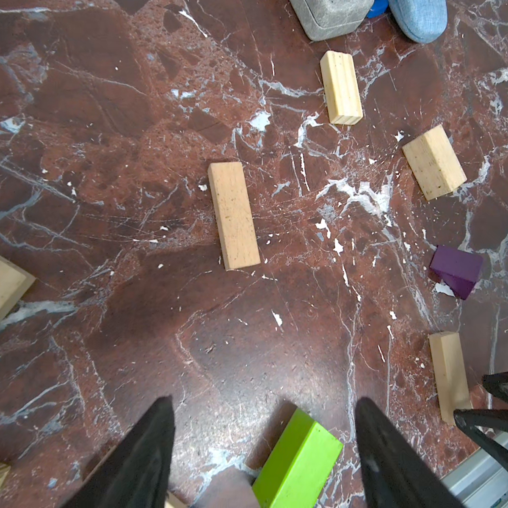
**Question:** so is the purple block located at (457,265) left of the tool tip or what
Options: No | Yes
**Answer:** No

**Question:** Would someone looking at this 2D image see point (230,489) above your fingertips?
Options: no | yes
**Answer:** no

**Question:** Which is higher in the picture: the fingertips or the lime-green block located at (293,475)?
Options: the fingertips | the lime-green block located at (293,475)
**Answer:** the fingertips

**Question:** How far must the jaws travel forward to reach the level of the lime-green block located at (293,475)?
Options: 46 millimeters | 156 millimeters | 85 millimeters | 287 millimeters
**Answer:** 46 millimeters

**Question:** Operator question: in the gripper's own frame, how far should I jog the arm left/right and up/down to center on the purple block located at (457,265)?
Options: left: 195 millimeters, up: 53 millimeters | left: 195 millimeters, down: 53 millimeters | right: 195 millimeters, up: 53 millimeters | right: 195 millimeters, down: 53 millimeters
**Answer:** right: 195 millimeters, down: 53 millimeters

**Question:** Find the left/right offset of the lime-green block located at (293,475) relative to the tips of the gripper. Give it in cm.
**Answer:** Right: 1.8 centimeters

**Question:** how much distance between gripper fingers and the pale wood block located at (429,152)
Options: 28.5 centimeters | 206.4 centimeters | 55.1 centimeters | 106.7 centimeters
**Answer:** 28.5 centimeters

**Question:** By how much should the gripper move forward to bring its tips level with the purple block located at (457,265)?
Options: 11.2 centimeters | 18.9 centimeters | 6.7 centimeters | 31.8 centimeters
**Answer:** 18.9 centimeters

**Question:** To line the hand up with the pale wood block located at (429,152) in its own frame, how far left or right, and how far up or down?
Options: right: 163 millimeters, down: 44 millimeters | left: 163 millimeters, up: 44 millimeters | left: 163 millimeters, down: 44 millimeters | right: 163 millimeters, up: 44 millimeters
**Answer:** right: 163 millimeters, up: 44 millimeters

